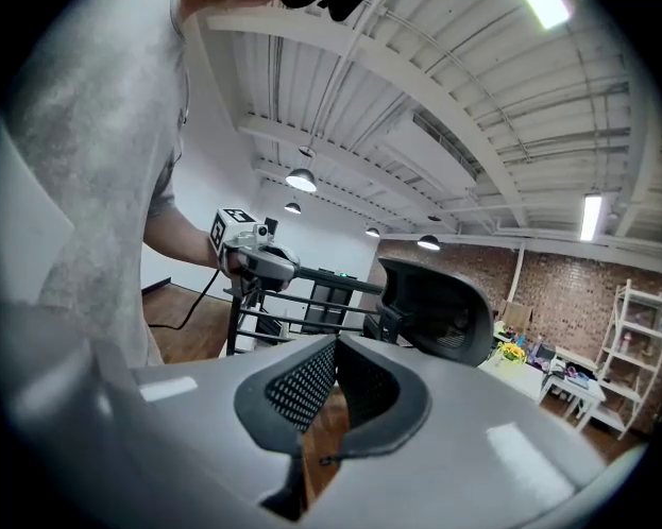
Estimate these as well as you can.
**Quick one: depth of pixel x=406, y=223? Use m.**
5.590 m from the camera.

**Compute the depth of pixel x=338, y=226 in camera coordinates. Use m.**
Close to 6.511 m.

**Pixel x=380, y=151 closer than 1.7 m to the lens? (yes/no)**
No.

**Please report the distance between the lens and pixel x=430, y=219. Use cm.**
Approximately 311.6 cm.

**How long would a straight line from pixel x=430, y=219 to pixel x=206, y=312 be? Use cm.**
Estimated: 444.3 cm.

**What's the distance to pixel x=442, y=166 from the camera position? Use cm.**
170.0 cm from the camera.

